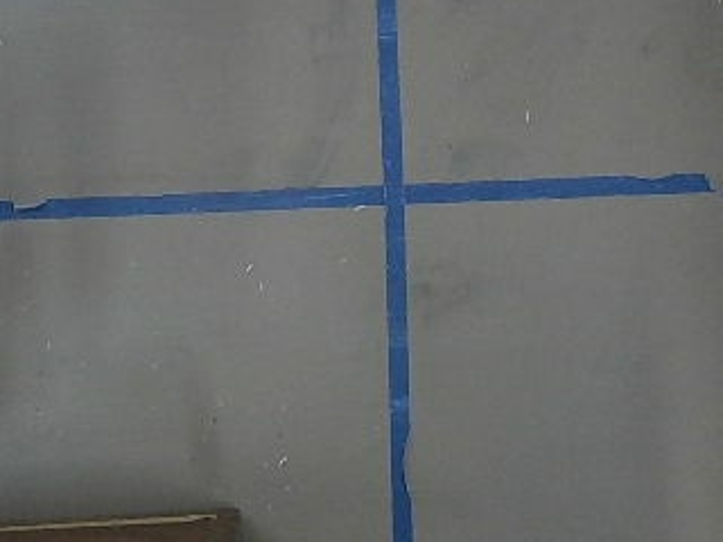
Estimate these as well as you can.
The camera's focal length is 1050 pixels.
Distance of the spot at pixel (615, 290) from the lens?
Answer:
530 millimetres
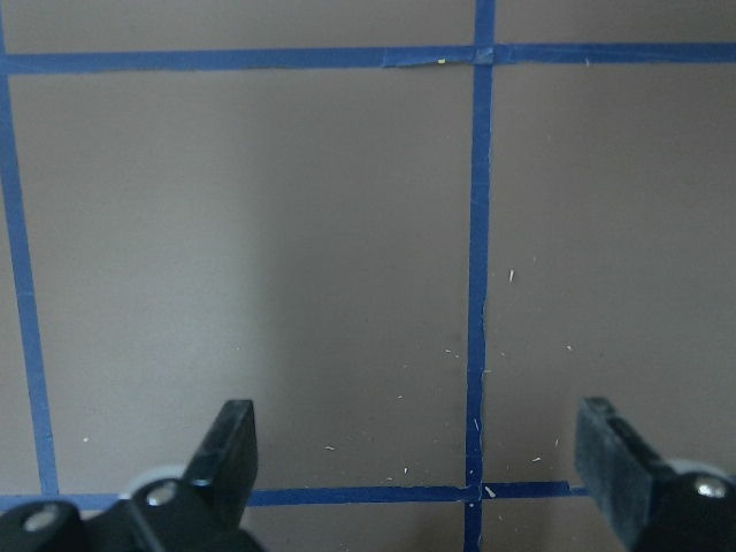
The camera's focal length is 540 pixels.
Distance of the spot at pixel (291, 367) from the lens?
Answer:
291 millimetres
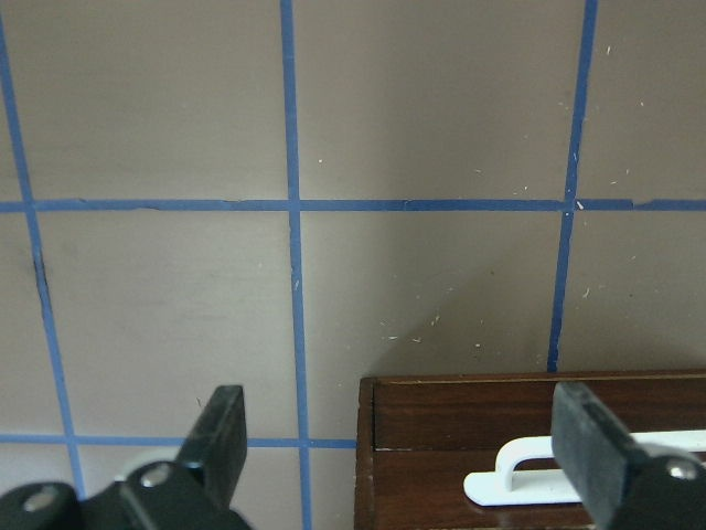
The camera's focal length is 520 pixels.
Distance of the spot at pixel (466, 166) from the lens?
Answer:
440 millimetres
